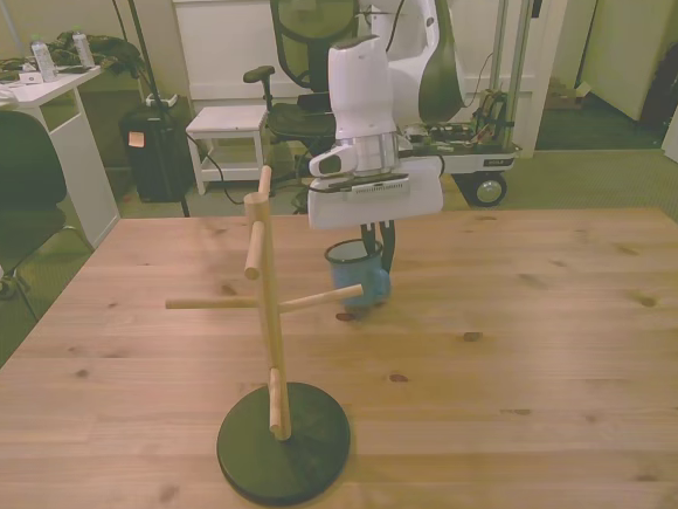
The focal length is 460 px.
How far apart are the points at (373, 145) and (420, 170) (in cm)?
8.4
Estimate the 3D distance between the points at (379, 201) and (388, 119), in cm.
11.5
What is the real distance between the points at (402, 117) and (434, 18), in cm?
15.2
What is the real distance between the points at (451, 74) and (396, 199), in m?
0.187
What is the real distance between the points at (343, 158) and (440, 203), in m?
0.159
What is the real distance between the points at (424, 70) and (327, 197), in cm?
22.2
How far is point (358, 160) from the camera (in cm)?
63.3
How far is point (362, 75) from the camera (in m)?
0.601
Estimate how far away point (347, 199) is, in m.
0.669
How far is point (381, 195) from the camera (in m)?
0.669
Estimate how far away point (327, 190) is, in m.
0.667
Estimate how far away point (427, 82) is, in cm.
64.4
